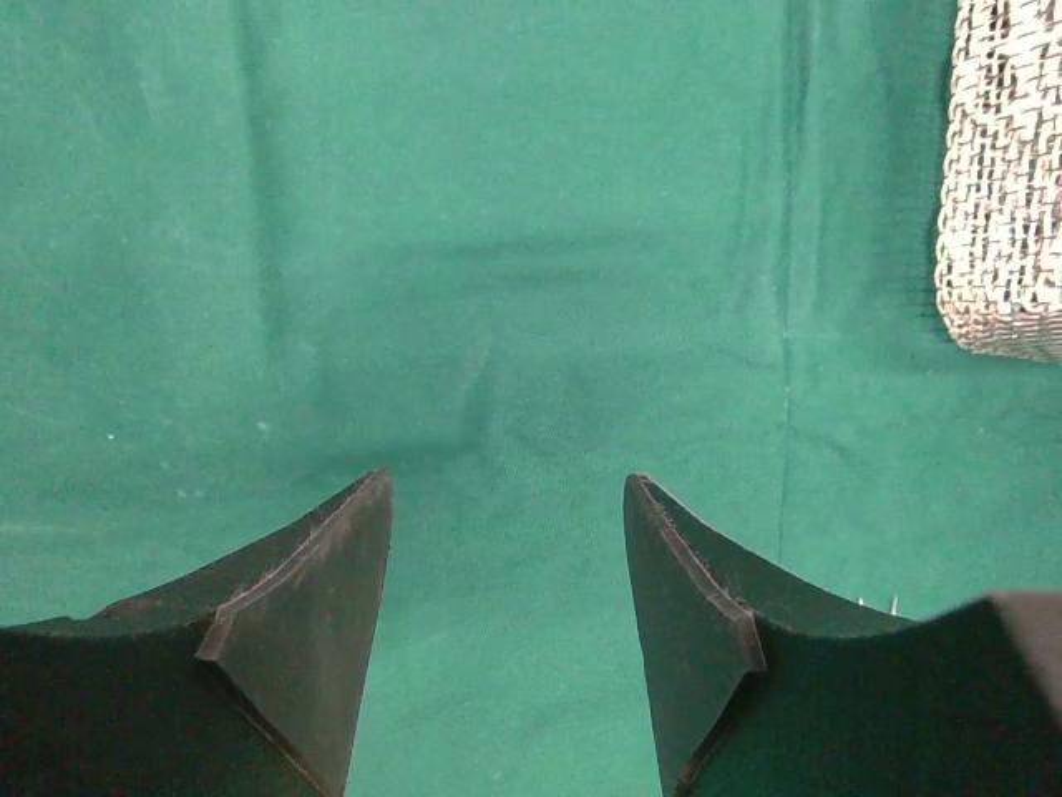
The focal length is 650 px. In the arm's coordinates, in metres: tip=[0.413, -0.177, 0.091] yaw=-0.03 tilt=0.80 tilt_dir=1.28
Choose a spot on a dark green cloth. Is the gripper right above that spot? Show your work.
Dark green cloth: pixel (515, 256)
Where the gripper would land: (462, 441)
Offset right in the picture: about 0.017 m
Offset up in the picture: about 0.061 m
Picture right, in the arm's axes = (cos(yaw), sin(yaw)) = (cos(-0.03), sin(-0.03)) = (1.000, -0.030)
Picture up, in the arm's axes = (-sin(yaw), cos(yaw)) = (0.030, 1.000)
Move = offset right * picture right + offset up * picture up = 0.017 * (1.000, -0.030) + 0.061 * (0.030, 1.000) = (0.019, 0.060) m
New position = tip + move = (0.413, -0.177) + (0.019, 0.060) = (0.432, -0.117) m
Length of the move = sqrt(0.019^2 + 0.060^2) = 0.063 m
Lined up (within 0.02 m)? 0.063 >= 0.02, so no
